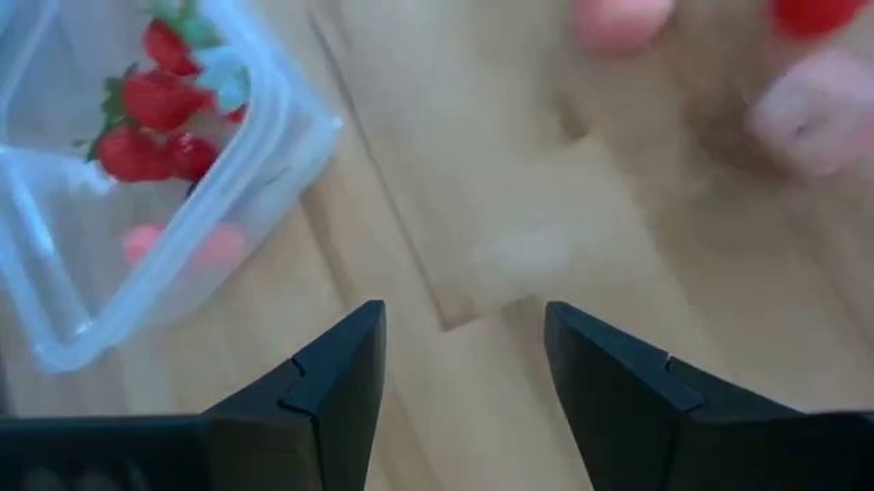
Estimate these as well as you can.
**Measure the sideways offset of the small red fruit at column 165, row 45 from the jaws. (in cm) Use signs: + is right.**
-14.2

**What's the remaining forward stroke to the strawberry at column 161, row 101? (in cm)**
13.8

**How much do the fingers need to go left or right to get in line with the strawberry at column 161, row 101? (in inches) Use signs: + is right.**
-5.9

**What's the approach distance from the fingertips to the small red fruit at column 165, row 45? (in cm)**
13.9

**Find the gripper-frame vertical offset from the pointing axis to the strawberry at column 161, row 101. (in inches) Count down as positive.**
-1.7

